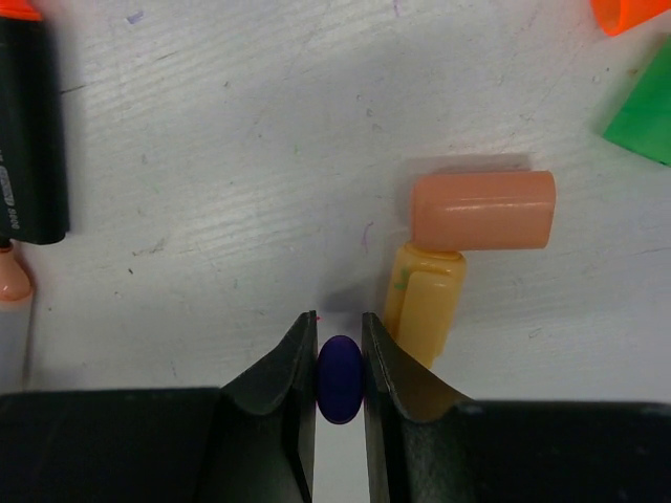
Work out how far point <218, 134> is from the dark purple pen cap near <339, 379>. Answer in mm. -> 87 millimeters.
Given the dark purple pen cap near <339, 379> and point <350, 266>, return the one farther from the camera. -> Point <350, 266>.
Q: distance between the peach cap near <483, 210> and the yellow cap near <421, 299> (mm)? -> 35 millimeters.
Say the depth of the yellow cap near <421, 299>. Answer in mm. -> 134 millimeters.
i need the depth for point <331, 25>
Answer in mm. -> 117 millimeters.
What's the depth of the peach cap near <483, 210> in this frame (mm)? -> 119 millimeters.
